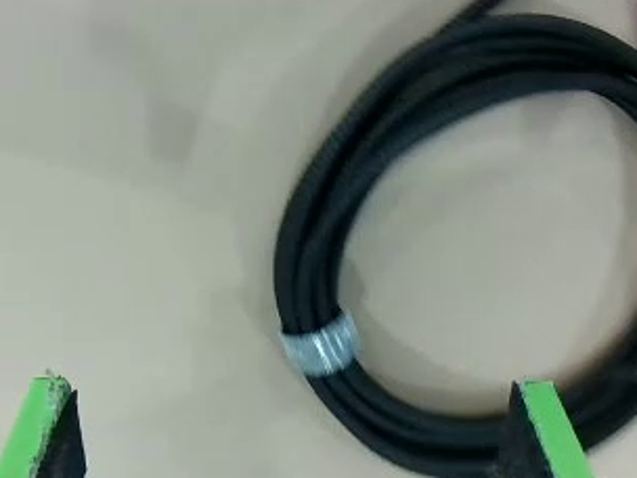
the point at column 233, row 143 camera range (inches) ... 7.6
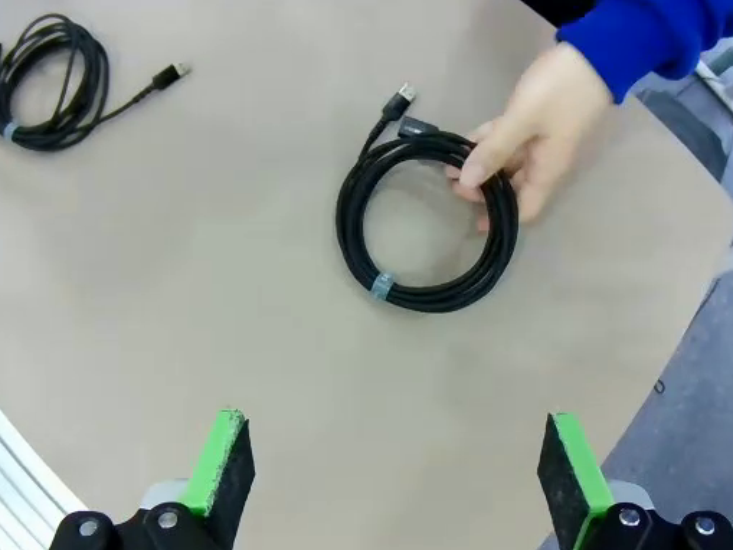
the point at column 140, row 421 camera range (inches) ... 14.4
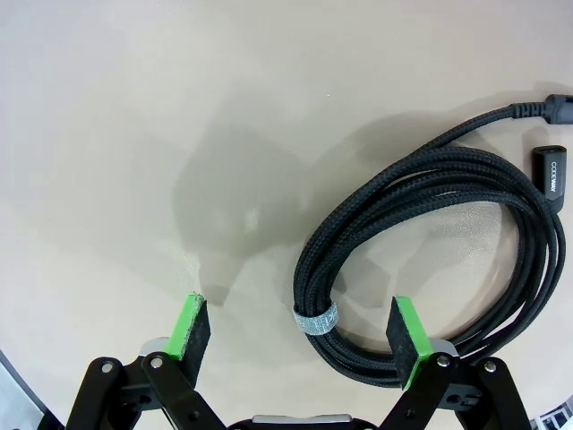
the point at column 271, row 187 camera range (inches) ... 5.2
